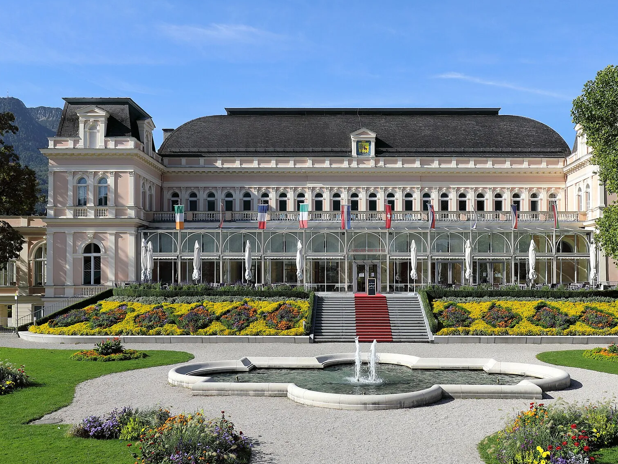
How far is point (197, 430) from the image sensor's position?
11.3 metres

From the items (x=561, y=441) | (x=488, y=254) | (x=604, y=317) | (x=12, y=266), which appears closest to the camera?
(x=561, y=441)

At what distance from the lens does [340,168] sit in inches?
2048

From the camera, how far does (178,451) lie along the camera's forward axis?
10709 mm

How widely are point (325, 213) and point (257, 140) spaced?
10160mm

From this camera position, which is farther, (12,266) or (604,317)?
(12,266)

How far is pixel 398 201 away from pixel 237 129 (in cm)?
1671

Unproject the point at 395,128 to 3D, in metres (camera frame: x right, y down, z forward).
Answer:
(8.11, -9.68, 54.64)

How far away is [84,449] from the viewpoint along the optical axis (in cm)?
1206

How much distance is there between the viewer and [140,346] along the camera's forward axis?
29.7m

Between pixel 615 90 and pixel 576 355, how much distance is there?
680 inches

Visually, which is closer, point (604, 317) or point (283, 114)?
point (604, 317)

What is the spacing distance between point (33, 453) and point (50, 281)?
37673 mm

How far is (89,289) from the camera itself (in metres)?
45.8

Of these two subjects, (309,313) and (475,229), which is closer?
(309,313)

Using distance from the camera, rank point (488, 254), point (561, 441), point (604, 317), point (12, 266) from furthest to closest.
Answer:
point (12, 266) → point (488, 254) → point (604, 317) → point (561, 441)

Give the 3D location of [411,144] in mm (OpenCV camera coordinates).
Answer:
(9329, -8001, 53247)

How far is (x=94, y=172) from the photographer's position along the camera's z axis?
47445 mm

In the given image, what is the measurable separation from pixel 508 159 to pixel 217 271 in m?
27.1

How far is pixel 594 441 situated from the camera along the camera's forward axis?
1175 cm

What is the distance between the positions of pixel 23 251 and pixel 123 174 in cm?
1229

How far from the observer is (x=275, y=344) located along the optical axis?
99.5 ft

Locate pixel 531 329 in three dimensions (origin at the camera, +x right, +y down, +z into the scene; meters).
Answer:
(11.90, 5.19, 30.84)
